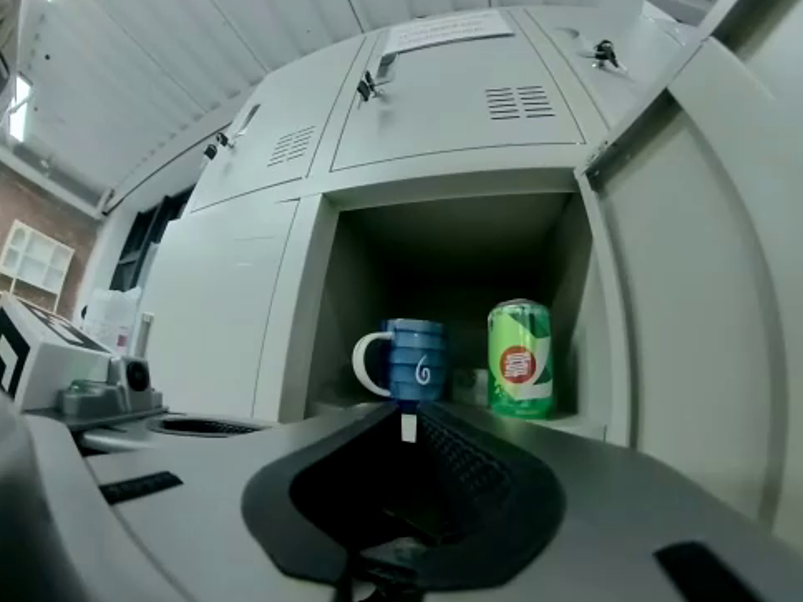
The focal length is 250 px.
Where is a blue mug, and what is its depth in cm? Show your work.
Pixel: (418, 344)
Edges: (352, 359), (447, 359)
Size in the image = 447 - 352 = 95 px
Real size ≈ 9.2 cm
Depth = focal length · real size / size in the image = 250 · 9.2 / 95 = 24.2 cm
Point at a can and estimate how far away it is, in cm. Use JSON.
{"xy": [518, 325], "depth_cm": 21.9}
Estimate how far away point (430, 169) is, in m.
0.218
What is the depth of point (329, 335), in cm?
29.7
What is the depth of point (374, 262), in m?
0.437
